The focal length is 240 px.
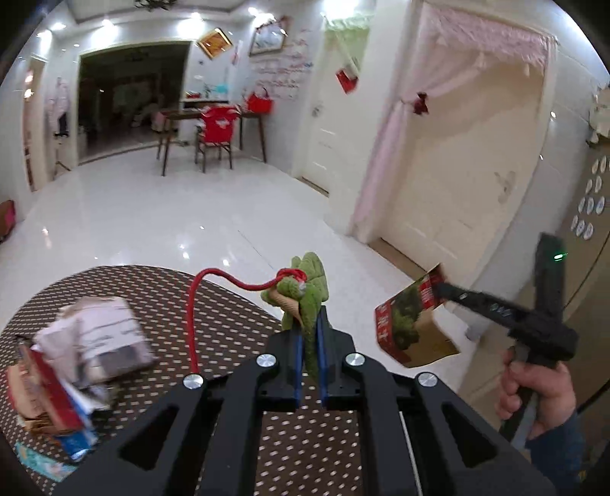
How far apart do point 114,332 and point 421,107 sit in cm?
172.2

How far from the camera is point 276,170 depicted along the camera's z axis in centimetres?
309.8

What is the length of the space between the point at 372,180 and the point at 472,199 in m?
0.757

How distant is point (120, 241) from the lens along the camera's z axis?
1.377m

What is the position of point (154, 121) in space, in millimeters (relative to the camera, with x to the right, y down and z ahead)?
(-3319, -2938, 3780)

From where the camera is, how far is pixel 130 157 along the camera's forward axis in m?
2.881

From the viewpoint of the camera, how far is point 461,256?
151.7 centimetres

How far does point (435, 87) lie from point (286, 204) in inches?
66.64

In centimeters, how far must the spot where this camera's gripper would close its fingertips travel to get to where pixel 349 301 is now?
131.3

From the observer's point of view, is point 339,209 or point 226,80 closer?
point 339,209

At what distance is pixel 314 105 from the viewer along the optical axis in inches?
94.90

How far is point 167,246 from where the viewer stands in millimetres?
1458

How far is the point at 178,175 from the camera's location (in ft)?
8.122

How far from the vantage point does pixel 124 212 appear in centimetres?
166.9

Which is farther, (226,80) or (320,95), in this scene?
(226,80)

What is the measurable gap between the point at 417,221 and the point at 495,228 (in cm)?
65.2

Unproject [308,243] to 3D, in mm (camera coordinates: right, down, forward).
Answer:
(12, -90, 1804)

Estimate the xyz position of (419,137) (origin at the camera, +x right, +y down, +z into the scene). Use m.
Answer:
(0.847, -0.882, 1.472)

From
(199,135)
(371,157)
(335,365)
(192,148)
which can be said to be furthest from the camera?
(192,148)

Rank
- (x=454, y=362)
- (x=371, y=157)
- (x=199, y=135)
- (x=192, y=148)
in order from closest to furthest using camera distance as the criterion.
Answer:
1. (x=454, y=362)
2. (x=371, y=157)
3. (x=199, y=135)
4. (x=192, y=148)

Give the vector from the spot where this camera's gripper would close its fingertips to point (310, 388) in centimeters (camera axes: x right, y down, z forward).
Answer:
(0.4, 11.1, 10.1)

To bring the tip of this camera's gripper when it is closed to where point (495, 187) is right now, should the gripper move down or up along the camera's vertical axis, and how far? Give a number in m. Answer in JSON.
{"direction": "up", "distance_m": 0.491}

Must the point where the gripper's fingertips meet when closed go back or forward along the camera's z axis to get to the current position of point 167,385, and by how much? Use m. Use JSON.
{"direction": "forward", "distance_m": 0.062}

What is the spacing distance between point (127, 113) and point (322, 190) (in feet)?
15.361

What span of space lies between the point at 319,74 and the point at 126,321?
2948 millimetres

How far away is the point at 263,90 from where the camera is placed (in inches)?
114.12

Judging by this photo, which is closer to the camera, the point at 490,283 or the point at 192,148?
the point at 490,283
